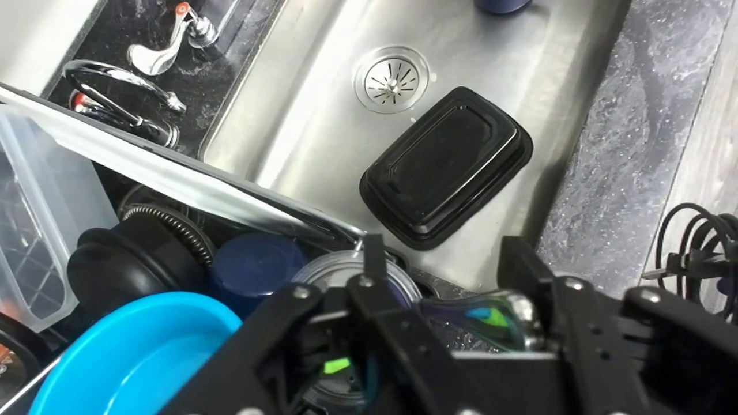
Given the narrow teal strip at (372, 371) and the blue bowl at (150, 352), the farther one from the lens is the blue bowl.
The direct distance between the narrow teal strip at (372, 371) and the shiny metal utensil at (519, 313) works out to 2.4in.
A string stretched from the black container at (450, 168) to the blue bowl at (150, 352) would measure 16.6in.
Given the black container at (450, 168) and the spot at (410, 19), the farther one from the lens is the spot at (410, 19).
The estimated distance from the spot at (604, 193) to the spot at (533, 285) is 12.3in.
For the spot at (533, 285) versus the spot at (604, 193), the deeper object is the spot at (604, 193).
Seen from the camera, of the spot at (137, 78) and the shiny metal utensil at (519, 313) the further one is the spot at (137, 78).
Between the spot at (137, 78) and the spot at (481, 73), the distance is 18.1in.
